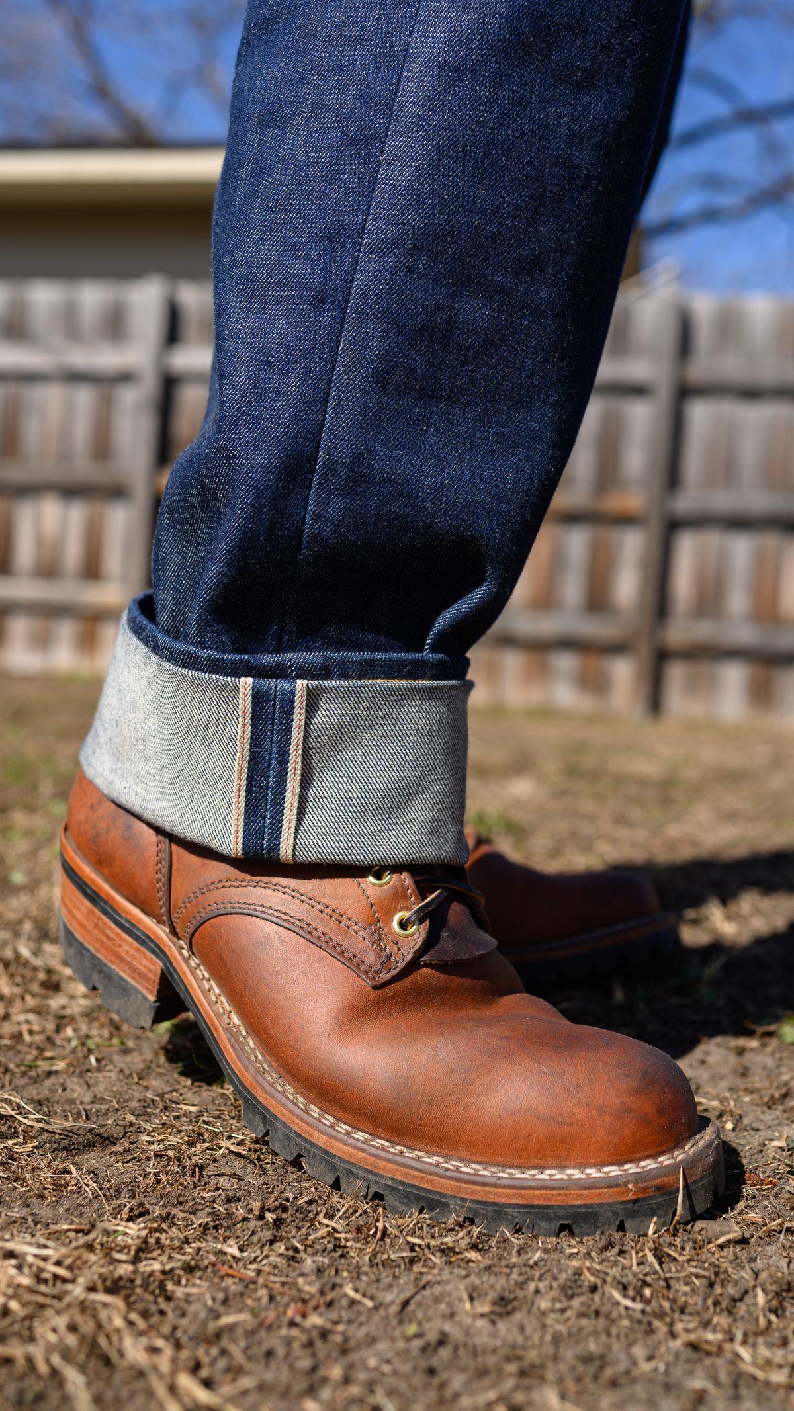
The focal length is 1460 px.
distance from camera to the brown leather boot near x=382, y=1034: 582 mm
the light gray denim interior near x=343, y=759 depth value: 598 mm
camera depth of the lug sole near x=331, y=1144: 574 mm
